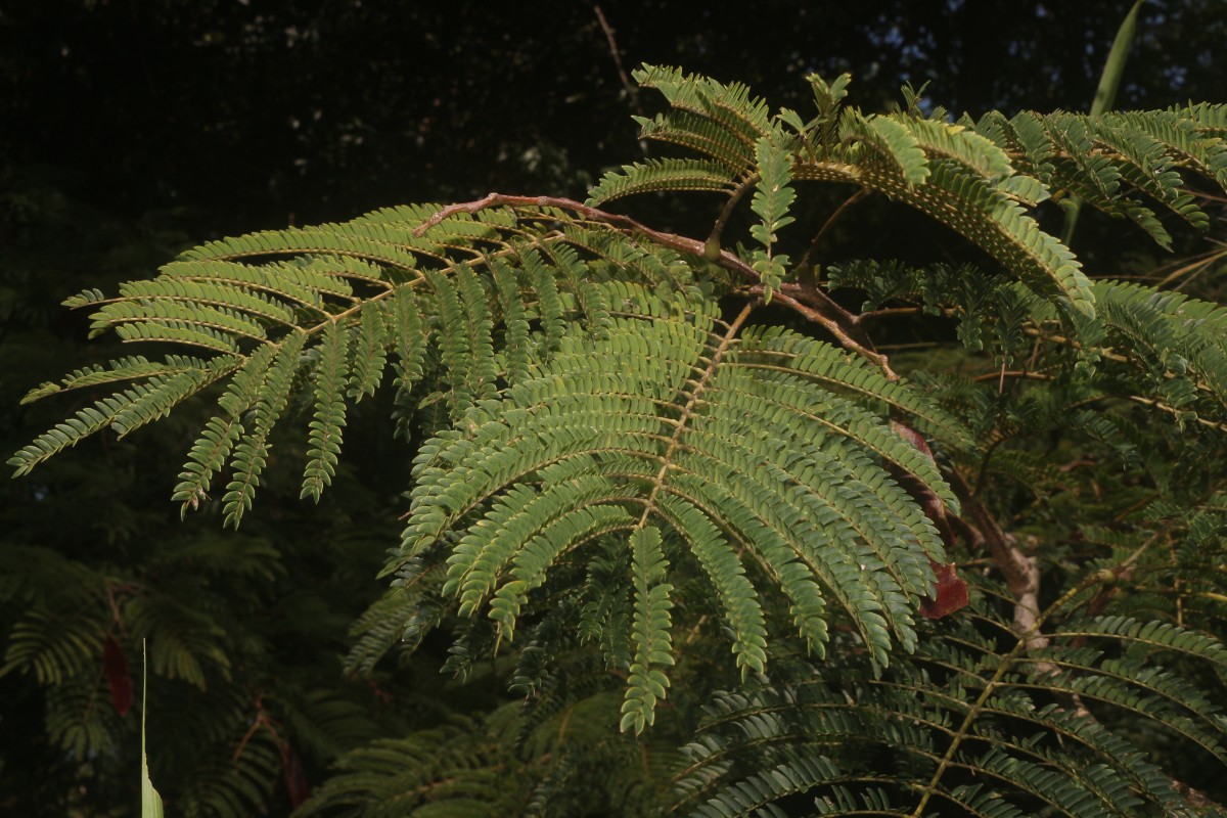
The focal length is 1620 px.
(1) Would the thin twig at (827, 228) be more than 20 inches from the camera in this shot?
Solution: Yes.
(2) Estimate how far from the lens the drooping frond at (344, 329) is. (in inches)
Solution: Around 25.2 inches.
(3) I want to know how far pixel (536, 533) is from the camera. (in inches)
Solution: Around 20.7 inches.
